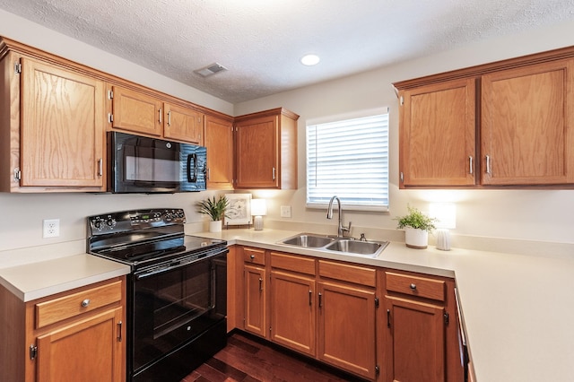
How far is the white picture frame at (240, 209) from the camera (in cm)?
295.3
